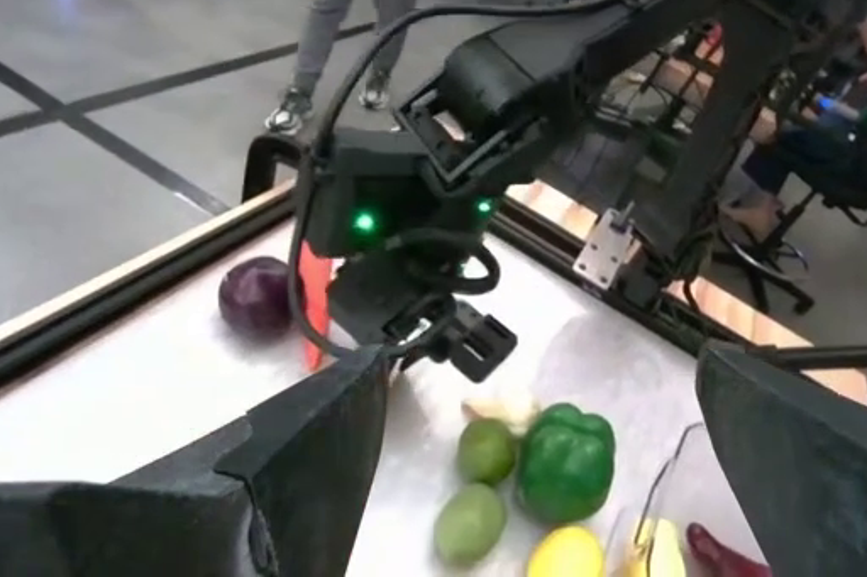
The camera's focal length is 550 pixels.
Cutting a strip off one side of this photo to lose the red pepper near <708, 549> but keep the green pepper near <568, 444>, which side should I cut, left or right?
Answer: Right.
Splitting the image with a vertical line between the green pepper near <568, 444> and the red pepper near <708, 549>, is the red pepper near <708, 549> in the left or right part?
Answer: Right.
